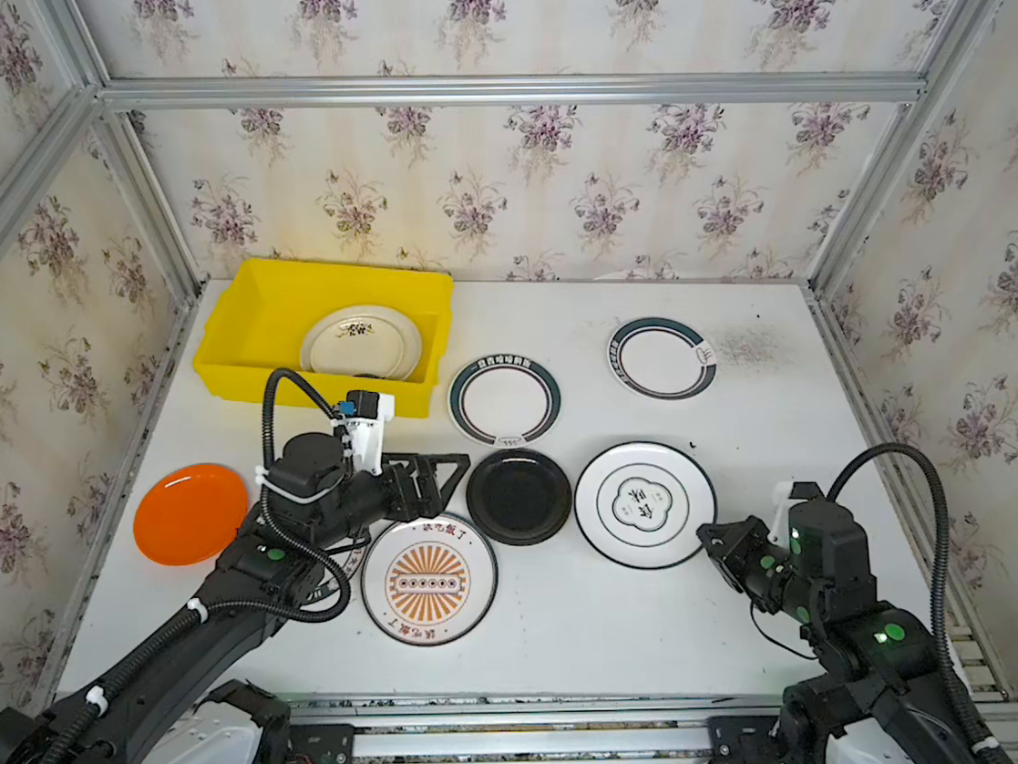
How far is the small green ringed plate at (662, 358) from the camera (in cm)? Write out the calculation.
Actual size ≈ 18.9 cm
Endpoints: (606, 358), (717, 358)
Size in the image = 717 - 606 = 111 px
Focal length ≈ 670 px
Distance = focal length · actual size / size in the image = 670 · 18.9 / 111 = 114.1 cm
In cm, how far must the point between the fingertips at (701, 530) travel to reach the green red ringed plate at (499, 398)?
37.5
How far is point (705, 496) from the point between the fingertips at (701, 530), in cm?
4.5
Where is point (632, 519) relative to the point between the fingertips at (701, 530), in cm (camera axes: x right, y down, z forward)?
-7.9, -0.6, 3.0
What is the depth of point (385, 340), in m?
1.12
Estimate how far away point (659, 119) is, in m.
1.07
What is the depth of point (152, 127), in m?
1.09
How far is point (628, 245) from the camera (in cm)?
124.0
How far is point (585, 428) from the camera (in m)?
1.01
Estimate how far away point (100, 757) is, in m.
0.41
